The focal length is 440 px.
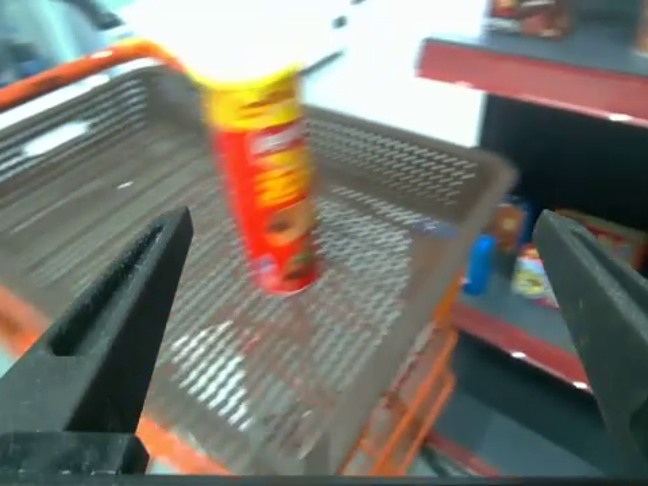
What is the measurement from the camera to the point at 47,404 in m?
0.07

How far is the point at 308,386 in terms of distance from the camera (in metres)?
0.35

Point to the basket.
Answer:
[57, 189]

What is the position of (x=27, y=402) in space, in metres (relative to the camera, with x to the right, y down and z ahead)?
(-0.047, 0.025, 0.069)

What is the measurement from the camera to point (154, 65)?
58.1cm

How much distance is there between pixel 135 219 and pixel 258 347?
0.22m

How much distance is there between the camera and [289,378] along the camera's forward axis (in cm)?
35.7

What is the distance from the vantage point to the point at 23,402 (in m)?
0.07

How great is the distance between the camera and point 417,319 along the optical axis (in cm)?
30.9

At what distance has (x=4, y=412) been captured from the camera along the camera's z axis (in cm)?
6.7

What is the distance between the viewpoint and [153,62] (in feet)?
1.93

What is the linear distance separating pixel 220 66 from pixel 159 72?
0.36 m

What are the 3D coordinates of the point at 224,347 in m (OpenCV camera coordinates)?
(-0.085, 0.090, 0.377)
